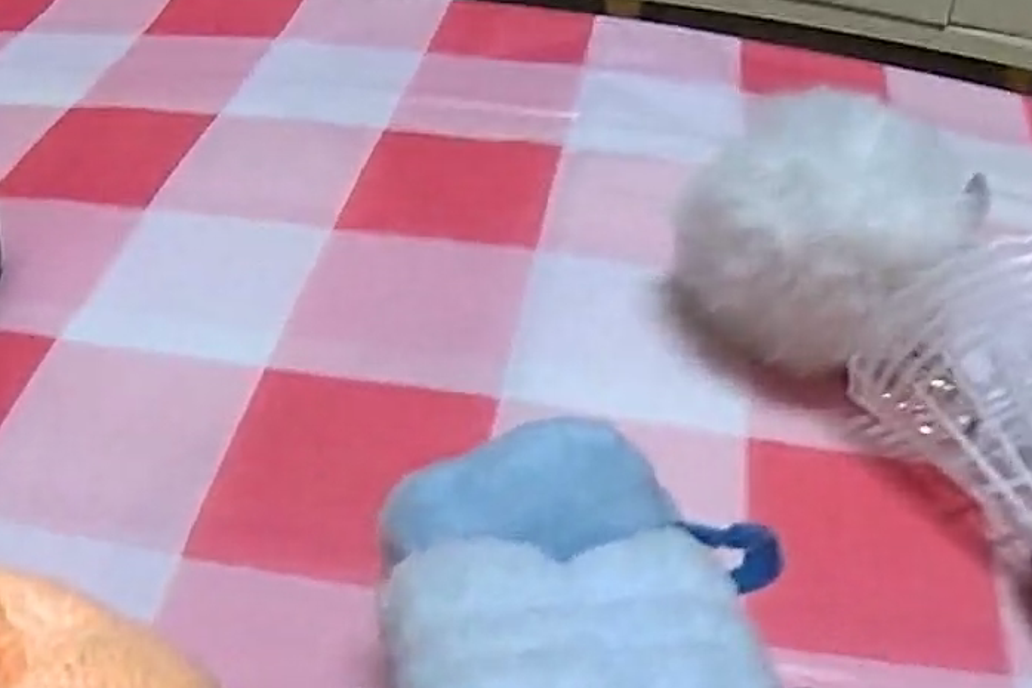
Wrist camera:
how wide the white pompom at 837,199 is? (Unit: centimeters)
approx. 4.3 cm
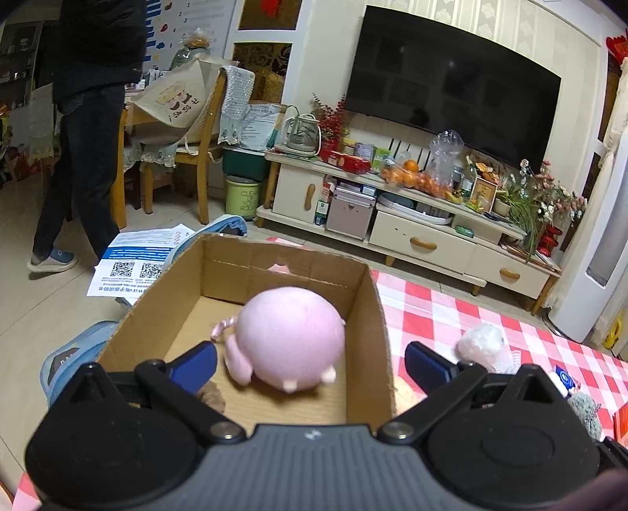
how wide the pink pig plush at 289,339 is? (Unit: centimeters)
approx. 11.6 cm
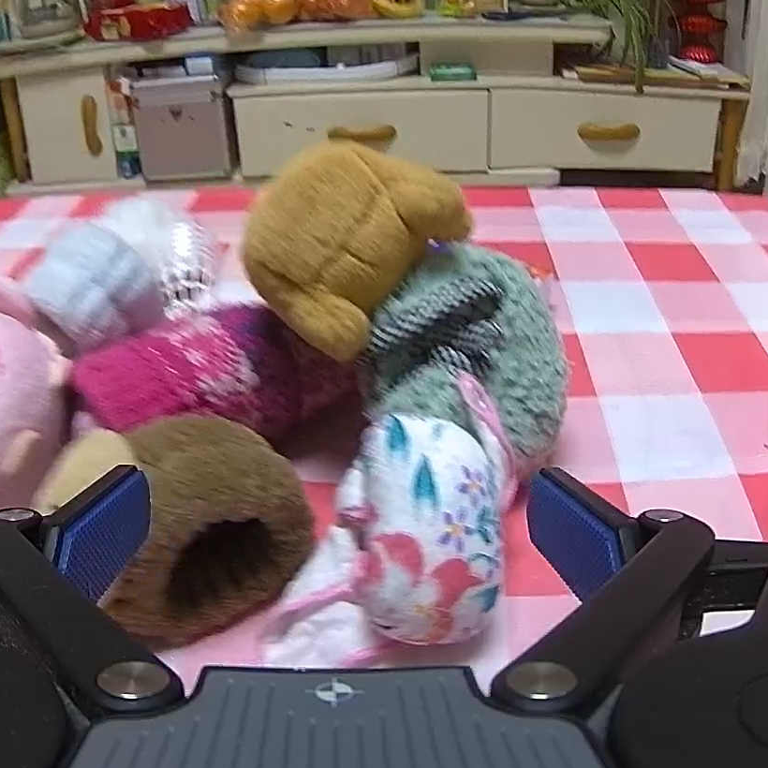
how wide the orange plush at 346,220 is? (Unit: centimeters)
approx. 6.6 cm
